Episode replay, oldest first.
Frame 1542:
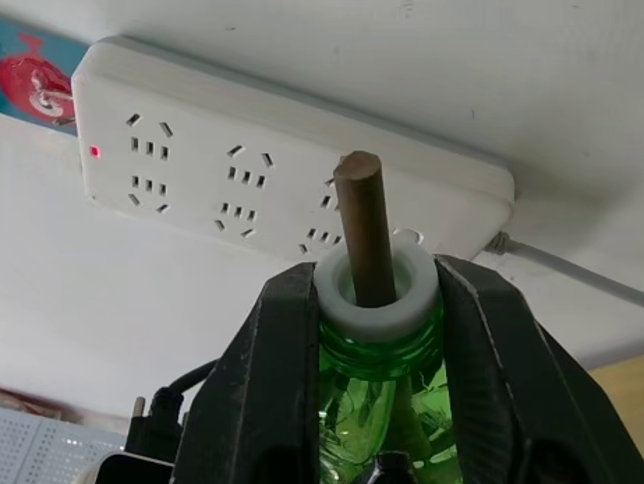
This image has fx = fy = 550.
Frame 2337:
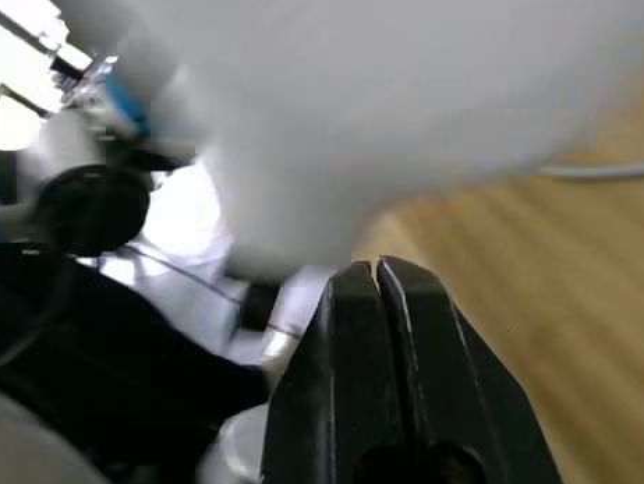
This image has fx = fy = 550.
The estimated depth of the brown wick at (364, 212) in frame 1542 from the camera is 8 cm.
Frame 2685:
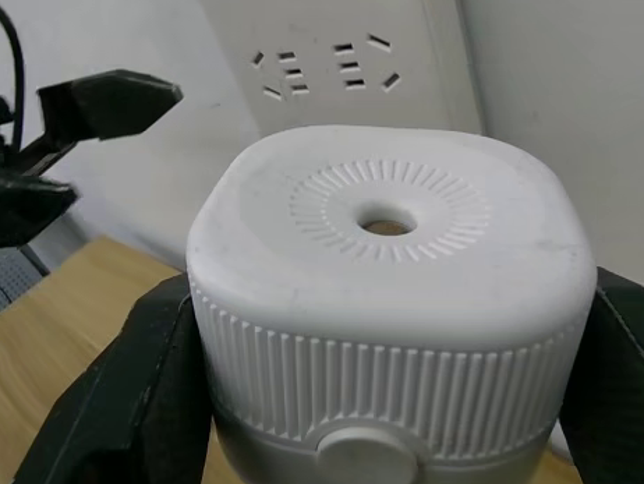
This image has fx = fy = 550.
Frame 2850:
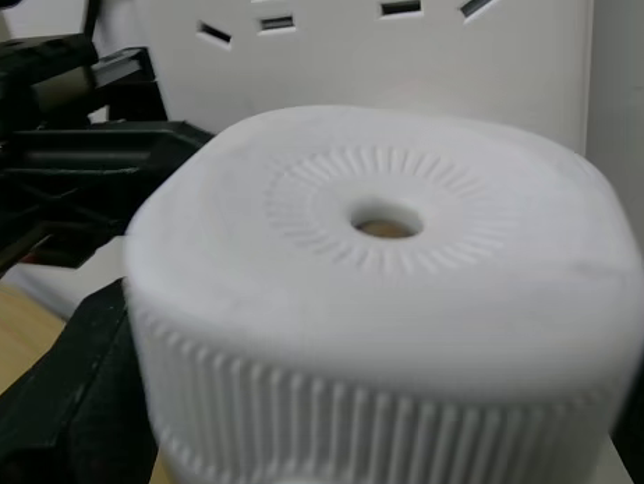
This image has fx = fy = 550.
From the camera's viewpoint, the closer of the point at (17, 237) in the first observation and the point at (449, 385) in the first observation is the point at (449, 385) in the first observation.
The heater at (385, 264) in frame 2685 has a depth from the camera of 7 cm.
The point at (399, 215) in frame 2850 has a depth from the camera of 7 cm.
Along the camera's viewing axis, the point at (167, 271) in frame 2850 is 6 cm out.
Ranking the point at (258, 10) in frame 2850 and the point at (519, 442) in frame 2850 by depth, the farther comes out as the point at (258, 10) in frame 2850.
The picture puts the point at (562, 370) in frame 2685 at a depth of 7 cm.
